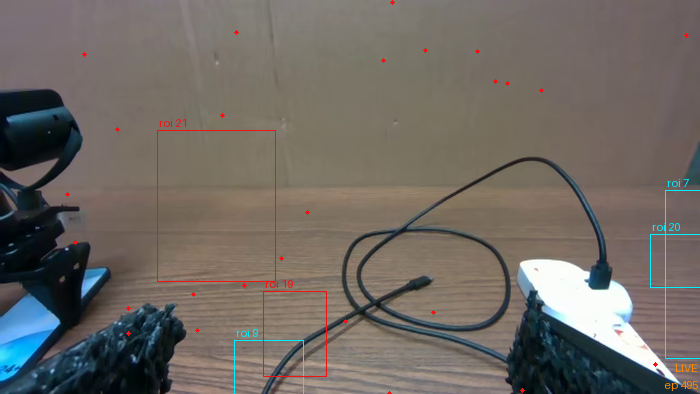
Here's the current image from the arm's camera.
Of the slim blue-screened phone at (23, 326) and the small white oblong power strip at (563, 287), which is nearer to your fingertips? small white oblong power strip
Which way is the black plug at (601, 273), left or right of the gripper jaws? right
